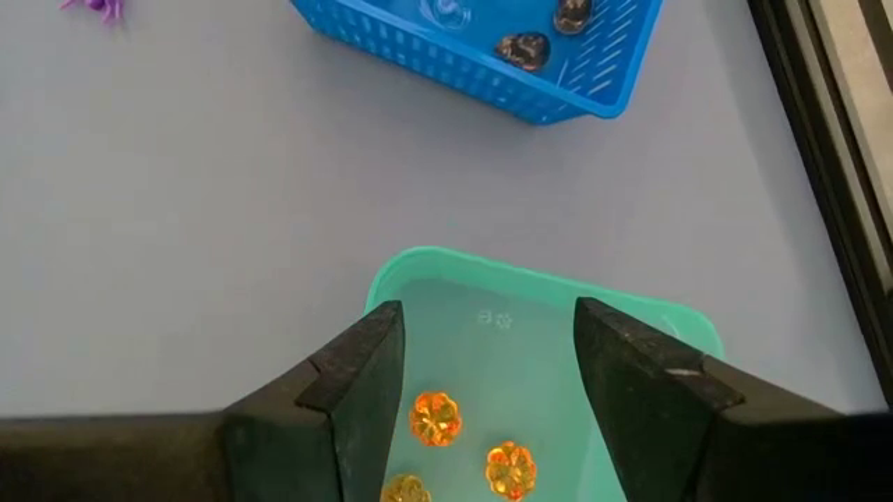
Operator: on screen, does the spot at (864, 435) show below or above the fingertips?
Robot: In the frame, the spot at (864, 435) is below the fingertips.
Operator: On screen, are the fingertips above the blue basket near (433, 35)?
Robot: No.
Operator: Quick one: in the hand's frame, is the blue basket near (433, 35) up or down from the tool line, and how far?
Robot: 7.2 cm up.
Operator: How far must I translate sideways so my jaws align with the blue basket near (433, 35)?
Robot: 1.5 cm left, more or less.
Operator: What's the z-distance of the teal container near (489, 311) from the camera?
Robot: Estimated at 21.4 cm.
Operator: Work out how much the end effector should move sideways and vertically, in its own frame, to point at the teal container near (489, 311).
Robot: The gripper should go 1.0 cm right and 4.6 cm down.
